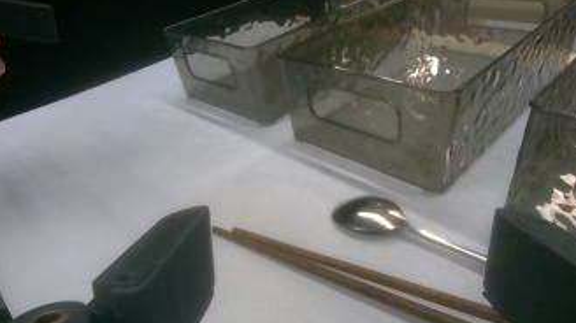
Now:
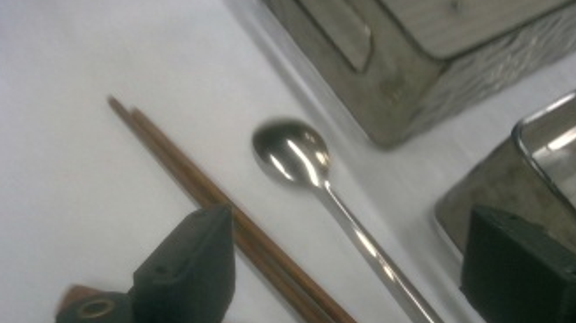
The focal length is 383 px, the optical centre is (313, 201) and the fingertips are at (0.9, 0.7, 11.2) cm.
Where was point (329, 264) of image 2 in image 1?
[441, 281]
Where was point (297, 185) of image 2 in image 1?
[383, 237]
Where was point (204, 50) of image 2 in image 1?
[270, 179]
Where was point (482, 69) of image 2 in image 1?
[483, 102]
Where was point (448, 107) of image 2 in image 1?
[472, 146]
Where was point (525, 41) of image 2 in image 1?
[503, 76]
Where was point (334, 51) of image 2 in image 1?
[371, 138]
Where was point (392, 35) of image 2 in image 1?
[410, 95]
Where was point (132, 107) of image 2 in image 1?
[232, 227]
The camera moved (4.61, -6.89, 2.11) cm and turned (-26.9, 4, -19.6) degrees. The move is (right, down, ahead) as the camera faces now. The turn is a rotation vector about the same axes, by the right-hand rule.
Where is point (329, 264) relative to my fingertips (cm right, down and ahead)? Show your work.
In image 1: (441, 281)
Lens distortion: small
With the camera's turn undone = (441, 281) rotated by (26.9, -4, 19.6) degrees = (408, 135)
Shift in y = 135 - 264 = -129 px
Pixels from centre = 135 - 201 = -66 px
Depth = (focal length * move down - pixels from centre * move ahead) / shift = (383 * (-6.89) - (-66) * 2.11) / (-129) = (-2638.87 - (-139.26)) / (-129) = -2499.61 / (-129) = 19.4 cm
Right of the camera = (x - centre x) * depth / focal length = (329 - 313) * 19.4 / 383 = 0.8 cm
Down from the camera = (y - centre y) * depth / focal length = (264 - 201) * 19.4 / 383 = 3.2 cm
From the fingertips = (right, down, depth) - fingertips = (0.8, 3.2, 19.4) - (0.9, 0.7, 11.2) = (-0.1, 2.5, 8.2) cm
Would the fingertips close on that exact spot? no
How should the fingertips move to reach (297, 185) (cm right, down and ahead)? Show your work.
In image 1: (383, 237)
Lens distortion: small
With the camera's turn undone = (383, 237) rotated by (26.9, -4, 19.6) degrees = (374, 73)
Shift in y = 73 - 185 = -112 px
Pixels from centre = 73 - 201 = -128 px
Depth = (focal length * move down - pixels from centre * move ahead) / shift = (383 * (-6.89) - (-128) * 2.11) / (-112) = (-2638.87 - (-270.08)) / (-112) = -2368.79 / (-112) = 21.1 cm
Right of the camera = (x - centre x) * depth / focal length = (297 - 313) * 21.1 / 383 = -0.9 cm
Down from the camera = (y - centre y) * depth / focal length = (185 - 201) * 21.1 / 383 = -0.9 cm
From the fingertips = (right, down, depth) - fingertips = (-0.9, -0.9, 21.1) - (0.9, 0.7, 11.2) = (-1.8, -1.6, 9.9) cm
Would the fingertips close on that exact spot? no
